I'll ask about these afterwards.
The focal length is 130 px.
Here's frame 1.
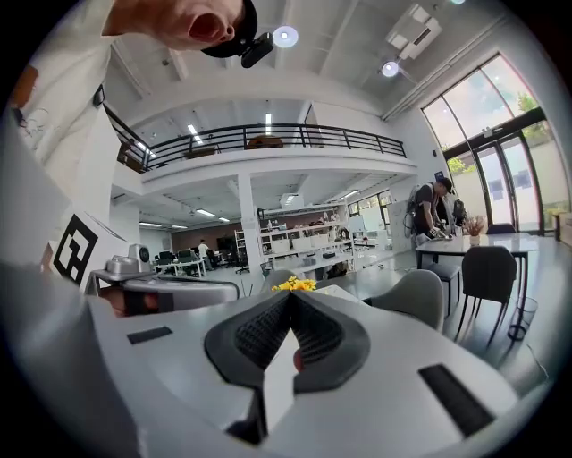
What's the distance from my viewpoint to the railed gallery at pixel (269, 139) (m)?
About 2.89 m from the camera.
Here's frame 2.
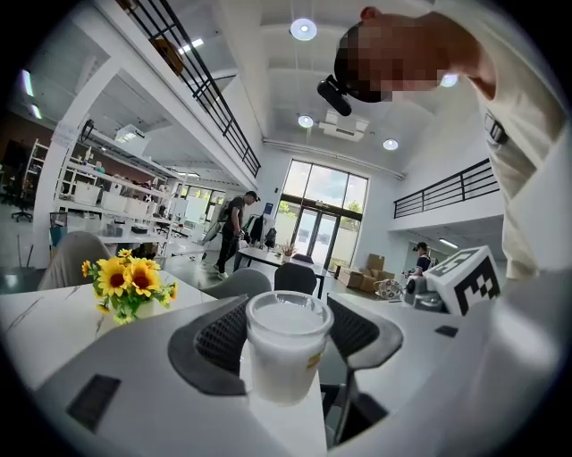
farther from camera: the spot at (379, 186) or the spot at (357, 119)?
My answer is the spot at (379, 186).
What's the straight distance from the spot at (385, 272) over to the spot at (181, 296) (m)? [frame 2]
Around 5.77 m.
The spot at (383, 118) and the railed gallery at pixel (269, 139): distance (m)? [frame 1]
approx 4.45 m
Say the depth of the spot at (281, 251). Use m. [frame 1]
I'd estimate 2.59 m.
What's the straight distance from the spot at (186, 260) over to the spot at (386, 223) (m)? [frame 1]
~8.91 m
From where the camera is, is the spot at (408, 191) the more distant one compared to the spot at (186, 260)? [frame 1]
nope
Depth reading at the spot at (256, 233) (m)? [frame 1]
Somewhere near 2.47 m.
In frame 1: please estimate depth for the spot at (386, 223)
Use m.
Approximately 5.36 m.
